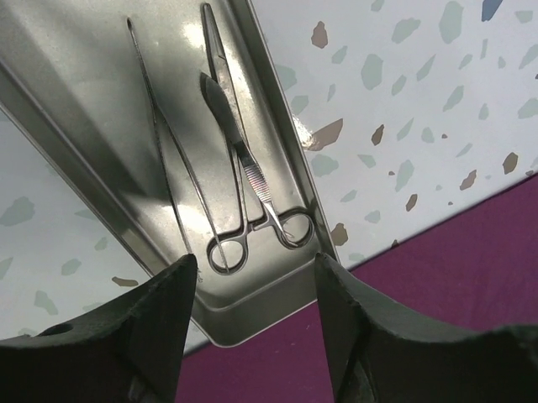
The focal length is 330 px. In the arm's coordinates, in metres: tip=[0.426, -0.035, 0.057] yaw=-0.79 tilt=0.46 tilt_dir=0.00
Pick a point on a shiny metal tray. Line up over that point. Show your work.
Shiny metal tray: pixel (73, 94)
Where the gripper would land: (234, 212)
Offset right in the picture ≈ -0.063 m
Offset up in the picture ≈ 0.068 m
Picture right, in the arm's axes = (cos(yaw), sin(yaw)) = (cos(-0.79), sin(-0.79)) = (0.704, -0.710)
Picture up, in the arm's axes = (-sin(yaw), cos(yaw)) = (0.710, 0.704)
Move = offset right × picture right + offset up × picture up = -0.063 × (0.704, -0.710) + 0.068 × (0.710, 0.704) = (0.004, 0.093) m
Target = tip + move = (0.426, -0.035) + (0.004, 0.093) = (0.430, 0.058) m
Distance to move = √(0.004² + 0.093²) = 0.093 m
Lined up before moving (within 0.02 m)? 0.093 ≥ 0.02, so no
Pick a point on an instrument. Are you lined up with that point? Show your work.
Instrument: pixel (219, 94)
Where the gripper would land: (234, 212)
Offset right in the picture ≈ -0.004 m
Offset up in the picture ≈ 0.064 m
Picture right, in the arm's axes = (cos(yaw), sin(yaw)) = (cos(-0.79), sin(-0.79)) = (0.704, -0.710)
Picture up, in the arm's axes = (-sin(yaw), cos(yaw)) = (0.710, 0.704)
Move = offset right × picture right + offset up × picture up = -0.004 × (0.704, -0.710) + 0.064 × (0.710, 0.704) = (0.043, 0.048) m
Target = tip + move = (0.426, -0.035) + (0.043, 0.048) = (0.469, 0.013) m
Distance to move = √(0.043² + 0.048²) = 0.064 m
Lined up (within 0.02 m)? 0.064 ≥ 0.02, so no
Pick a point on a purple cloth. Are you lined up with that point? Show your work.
Purple cloth: pixel (466, 273)
Where the gripper would land: (234, 212)
Offset right in the picture ≈ 0.212 m
Offset up in the picture ≈ -0.104 m
Picture right, in the arm's axes = (cos(yaw), sin(yaw)) = (cos(-0.79), sin(-0.79)) = (0.704, -0.710)
Picture up, in the arm's axes = (-sin(yaw), cos(yaw)) = (0.710, 0.704)
Move = offset right × picture right + offset up × picture up = 0.212 × (0.704, -0.710) + (-0.104) × (0.710, 0.704) = (0.075, -0.224) m
Target = tip + move = (0.426, -0.035) + (0.075, -0.224) = (0.501, -0.259) m
Distance to move = √(0.075² + (-0.224)²) = 0.236 m
Lined up (within 0.02 m)? 0.236 ≥ 0.02, so no
